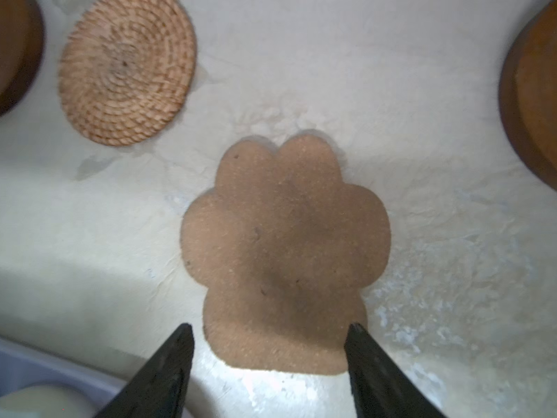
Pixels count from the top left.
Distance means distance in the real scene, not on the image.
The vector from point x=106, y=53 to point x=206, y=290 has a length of 0.17 metres.
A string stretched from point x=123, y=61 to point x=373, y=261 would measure 0.20 metres.
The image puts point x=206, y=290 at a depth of 0.14 metres.
